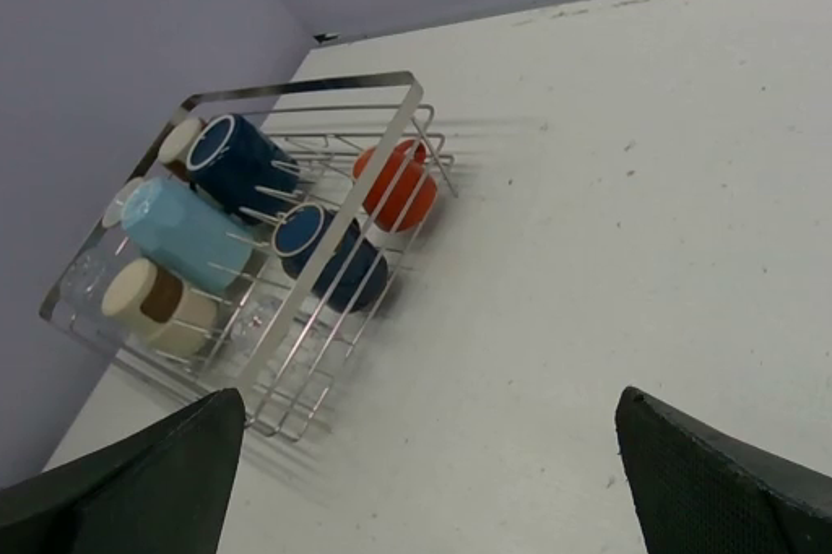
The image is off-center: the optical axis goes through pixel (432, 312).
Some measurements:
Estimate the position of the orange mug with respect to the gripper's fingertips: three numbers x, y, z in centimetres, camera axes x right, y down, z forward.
[-1.6, -12.6, 37.0]
